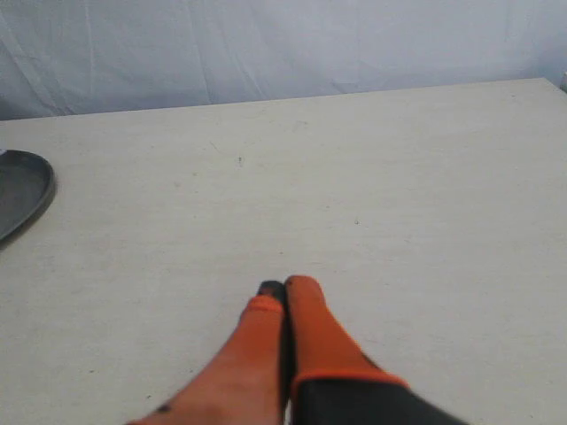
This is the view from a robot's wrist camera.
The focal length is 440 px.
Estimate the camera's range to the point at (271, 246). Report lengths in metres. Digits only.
0.405
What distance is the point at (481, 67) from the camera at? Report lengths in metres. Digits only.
0.667
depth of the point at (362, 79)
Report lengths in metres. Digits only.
0.681
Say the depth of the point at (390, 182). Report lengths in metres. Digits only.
0.473
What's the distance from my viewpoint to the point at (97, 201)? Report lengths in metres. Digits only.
0.490
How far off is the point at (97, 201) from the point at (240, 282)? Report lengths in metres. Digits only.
0.218
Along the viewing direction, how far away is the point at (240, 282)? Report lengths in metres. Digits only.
0.371
